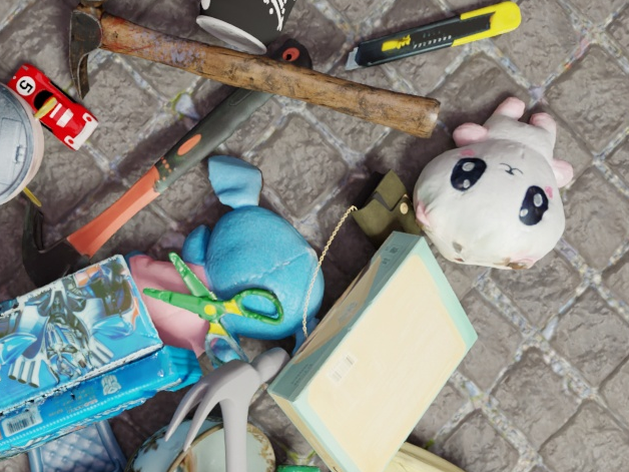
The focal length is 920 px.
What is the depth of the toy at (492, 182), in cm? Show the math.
Opposite edges: (507, 97), (507, 269)
True span parallel to the image plane ≈ 16.1 cm
Span in pixels = 269 - 97 = 172 px
Distance from the camera = focal length × true span / span in pixels = 920 × 16.1 / 172 = 86.1 cm
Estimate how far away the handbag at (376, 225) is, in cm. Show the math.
Opposite edges: (313, 272), (420, 229)
True span parallel to the image plane ≈ 10.5 cm
Span in pixels = √((420 - 313)² + (272 - 229)²) = 115 px
Distance from the camera = focal length × true span / span in pixels = 920 × 10.5 / 115 = 84.0 cm
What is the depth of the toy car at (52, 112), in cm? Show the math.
Opposite edges: (14, 73), (89, 138)
True span parallel to the image plane ≈ 9.2 cm
Span in pixels = √((89 - 14)² + (138 - 73)²) = 99 px
Distance from the camera = focal length × true span / span in pixels = 920 × 9.2 / 99 = 85.5 cm
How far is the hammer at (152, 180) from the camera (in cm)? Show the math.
Opposite edges: (22, 241), (311, 65)
True span parallel to the image plane ≈ 31.1 cm
Span in pixels = √((311 - 22)² + (241 - 65)²) = 338 px
Distance from the camera = focal length × true span / span in pixels = 920 × 31.1 / 338 = 84.7 cm
